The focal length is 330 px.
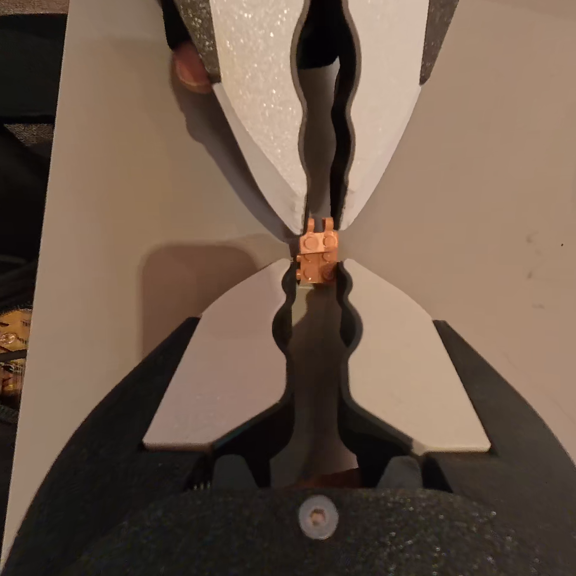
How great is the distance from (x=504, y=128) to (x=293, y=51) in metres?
0.144

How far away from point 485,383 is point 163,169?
152mm

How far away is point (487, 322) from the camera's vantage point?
0.495 feet

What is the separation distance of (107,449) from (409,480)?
5.5 centimetres

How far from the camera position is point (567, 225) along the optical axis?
6.49 inches

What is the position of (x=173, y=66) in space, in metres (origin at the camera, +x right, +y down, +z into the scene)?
(-0.054, -0.108, 0.169)

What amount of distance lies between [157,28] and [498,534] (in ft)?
0.750

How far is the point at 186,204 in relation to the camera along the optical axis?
0.154 m

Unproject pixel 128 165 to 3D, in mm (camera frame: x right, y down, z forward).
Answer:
(-70, -55, 157)

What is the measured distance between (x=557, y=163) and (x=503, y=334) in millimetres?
106

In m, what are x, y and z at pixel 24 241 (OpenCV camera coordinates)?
(-0.149, -0.027, 0.206)

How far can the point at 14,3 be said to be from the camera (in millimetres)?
1151

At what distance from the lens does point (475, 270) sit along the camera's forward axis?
15.6 centimetres

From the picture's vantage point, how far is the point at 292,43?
9.6cm

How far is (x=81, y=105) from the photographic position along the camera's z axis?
0.528ft

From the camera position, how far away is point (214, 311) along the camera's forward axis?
9.9cm

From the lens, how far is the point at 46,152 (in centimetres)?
36.3
